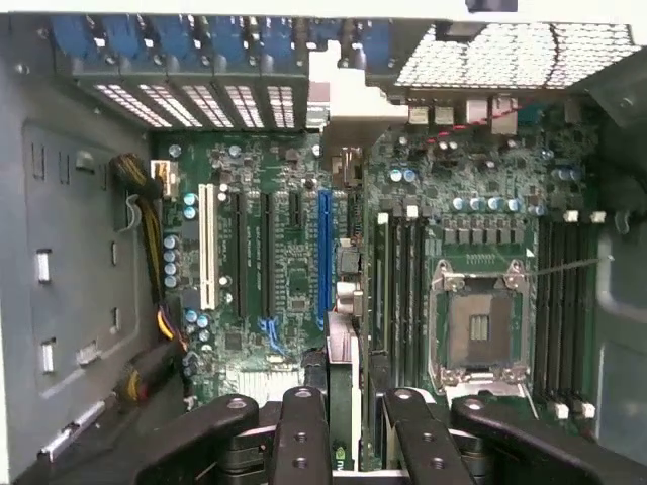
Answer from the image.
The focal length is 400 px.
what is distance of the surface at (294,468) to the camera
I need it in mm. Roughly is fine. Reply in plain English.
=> Relative to the camera, the surface at (294,468) sits at a depth of 73 millimetres.
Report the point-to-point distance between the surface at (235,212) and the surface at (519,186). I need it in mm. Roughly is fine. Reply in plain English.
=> A string stretched from the surface at (235,212) to the surface at (519,186) would measure 208 millimetres.
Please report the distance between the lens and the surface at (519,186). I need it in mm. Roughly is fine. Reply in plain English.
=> Relative to the camera, the surface at (519,186) sits at a depth of 294 millimetres.
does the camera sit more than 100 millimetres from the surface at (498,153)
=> Yes.
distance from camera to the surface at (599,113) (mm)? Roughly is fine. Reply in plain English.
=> The camera depth at the surface at (599,113) is 291 millimetres.
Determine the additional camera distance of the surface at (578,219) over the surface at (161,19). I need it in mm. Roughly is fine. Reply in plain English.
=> The additional distance from the camera to the surface at (578,219), beyond the surface at (161,19), is 125 millimetres.
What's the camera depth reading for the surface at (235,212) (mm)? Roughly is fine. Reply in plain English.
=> The distance from the camera to the surface at (235,212) comes out to 276 millimetres.
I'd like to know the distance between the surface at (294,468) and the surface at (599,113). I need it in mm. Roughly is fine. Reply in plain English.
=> A straight line from the surface at (294,468) to the surface at (599,113) would be 334 millimetres long.
